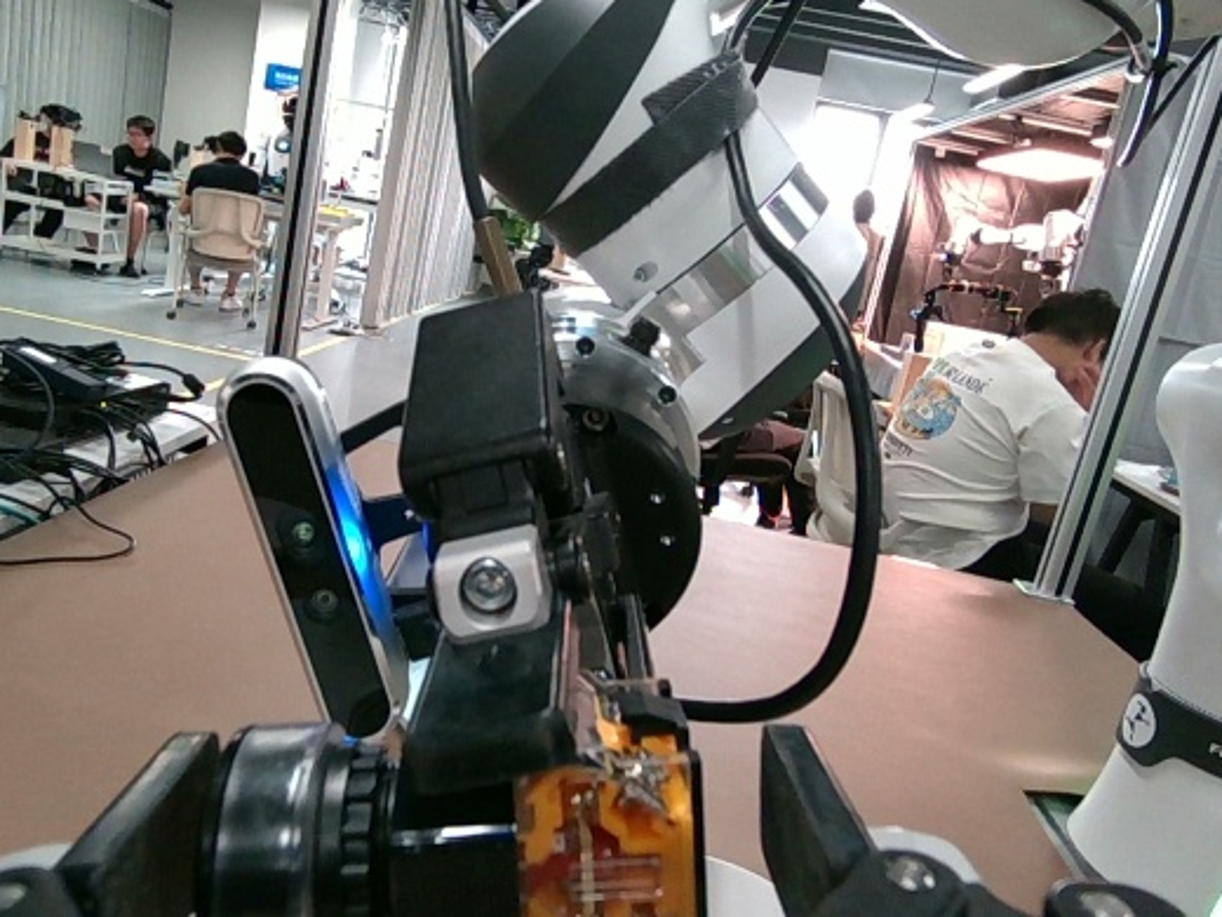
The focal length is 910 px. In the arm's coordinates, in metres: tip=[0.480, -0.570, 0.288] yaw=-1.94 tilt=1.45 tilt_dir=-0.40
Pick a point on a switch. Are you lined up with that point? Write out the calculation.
Switch: at (605, 840)
Going straight down, the gripper lands at: (497, 747)
Offset right in the picture ≈ 0.018 m
Offset up in the picture ≈ -0.023 m
Picture right, in the arm's axes = (cos(yaw), sin(yaw)) = (cos(-1.94), sin(-1.94)) = (-0.361, -0.933)
Picture up, in the arm's axes = (-sin(yaw), cos(yaw)) = (0.933, -0.361)
Move = offset right * picture right + offset up * picture up = 0.018 * (-0.361, -0.933) + (-0.023) * (0.933, -0.361) = (-0.028, -0.008) m
New position = tip + move = (0.480, -0.570) + (-0.028, -0.008) = (0.452, -0.578) m
Distance to move = sqrt((-0.028)^2 + (-0.008)^2) = 0.029 m
Lined up (within 0.02 m)? 0.029 >= 0.02, so no
